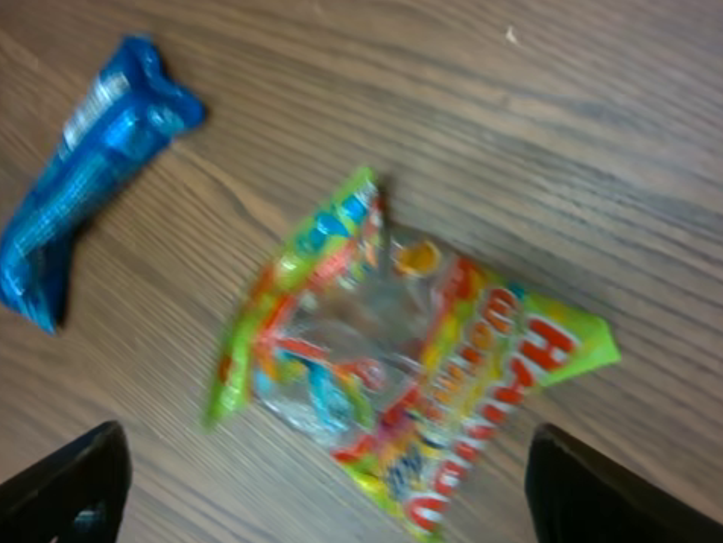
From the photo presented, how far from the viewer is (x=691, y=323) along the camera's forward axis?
220 mm

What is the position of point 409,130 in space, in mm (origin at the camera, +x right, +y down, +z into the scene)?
(23, -69, 241)

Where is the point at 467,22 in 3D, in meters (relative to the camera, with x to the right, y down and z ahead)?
(0.048, -0.115, 0.230)

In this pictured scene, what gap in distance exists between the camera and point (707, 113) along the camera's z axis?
0.212 m

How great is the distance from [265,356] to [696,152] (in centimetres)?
20.9

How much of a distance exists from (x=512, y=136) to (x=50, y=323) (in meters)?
0.286

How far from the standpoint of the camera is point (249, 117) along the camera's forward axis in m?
0.260

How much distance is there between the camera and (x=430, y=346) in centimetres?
22.5

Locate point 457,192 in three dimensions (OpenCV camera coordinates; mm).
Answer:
(45, -38, 238)

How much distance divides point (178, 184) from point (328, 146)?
0.303 feet

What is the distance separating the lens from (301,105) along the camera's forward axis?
0.253 m

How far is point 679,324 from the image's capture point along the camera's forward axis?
22.2 centimetres

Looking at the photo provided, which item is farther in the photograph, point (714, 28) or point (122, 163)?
point (122, 163)

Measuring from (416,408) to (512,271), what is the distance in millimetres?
78

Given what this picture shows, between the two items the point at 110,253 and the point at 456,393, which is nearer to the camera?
the point at 456,393

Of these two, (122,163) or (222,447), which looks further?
(222,447)

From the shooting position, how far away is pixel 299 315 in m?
0.235

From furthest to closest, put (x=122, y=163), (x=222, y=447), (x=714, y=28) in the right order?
(x=222, y=447)
(x=122, y=163)
(x=714, y=28)

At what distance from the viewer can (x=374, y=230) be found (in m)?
0.230

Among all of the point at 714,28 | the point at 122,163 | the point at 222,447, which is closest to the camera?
the point at 714,28

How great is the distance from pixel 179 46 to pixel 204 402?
0.668 ft

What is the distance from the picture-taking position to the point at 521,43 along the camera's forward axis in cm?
22.5

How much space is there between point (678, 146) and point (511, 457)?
0.157m
